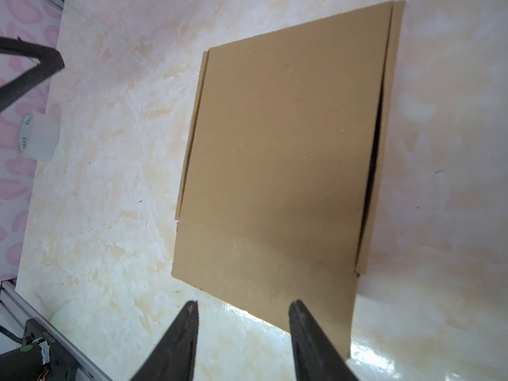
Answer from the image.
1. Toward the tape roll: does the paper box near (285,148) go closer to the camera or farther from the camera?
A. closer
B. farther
B. farther
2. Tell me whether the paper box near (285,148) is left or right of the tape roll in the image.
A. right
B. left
A. right
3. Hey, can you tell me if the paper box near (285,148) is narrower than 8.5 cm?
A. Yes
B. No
B. No
